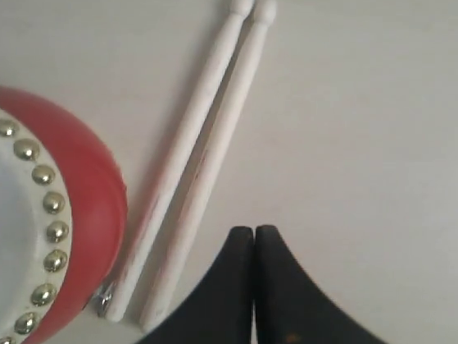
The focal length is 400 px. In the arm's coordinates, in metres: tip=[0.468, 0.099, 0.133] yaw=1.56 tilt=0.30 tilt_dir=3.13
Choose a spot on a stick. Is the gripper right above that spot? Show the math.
Stick: pixel (157, 305)
Spot straight below the gripper: (248, 179)
Offset right in the picture ≈ -0.059 m
Offset up in the picture ≈ -0.086 m
Picture right, in the arm's axes = (cos(yaw), sin(yaw)) = (cos(1.56), sin(1.56)) = (0.011, 1.000)
Picture up, in the arm's axes = (-sin(yaw), cos(yaw)) = (-1.000, 0.011)
Move = offset right · picture right + offset up · picture up = -0.059 · (0.011, 1.000) + (-0.086) · (-1.000, 0.011) = (0.085, -0.060) m
Target = tip + move = (0.468, 0.099) + (0.085, -0.060) = (0.553, 0.039) m
Length of the move = √(0.085² + (-0.060)²) = 0.104 m
Lined up (within 0.02 m)? 0.104 ≥ 0.02, so no
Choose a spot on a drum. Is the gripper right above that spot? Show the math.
Drum: pixel (57, 190)
Spot straight below the gripper: (248, 179)
Offset right in the picture ≈ -0.092 m
Offset up in the picture ≈ 0.005 m, ignoring height (the point only appears below the landing spot because of the viewpoint)
Picture right, in the arm's axes = (cos(yaw), sin(yaw)) = (cos(1.56), sin(1.56)) = (0.011, 1.000)
Picture up, in the arm's axes = (-sin(yaw), cos(yaw)) = (-1.000, 0.011)
Move = offset right · picture right + offset up · picture up = -0.092 · (0.011, 1.000) + 0.005 · (-1.000, 0.011) = (-0.006, -0.092) m
Target = tip + move = (0.468, 0.099) + (-0.006, -0.092) = (0.462, 0.007) m
Length of the move = √((-0.006)² + (-0.092)²) = 0.092 m
Lined up (within 0.02 m)? 0.092 ≥ 0.02, so no
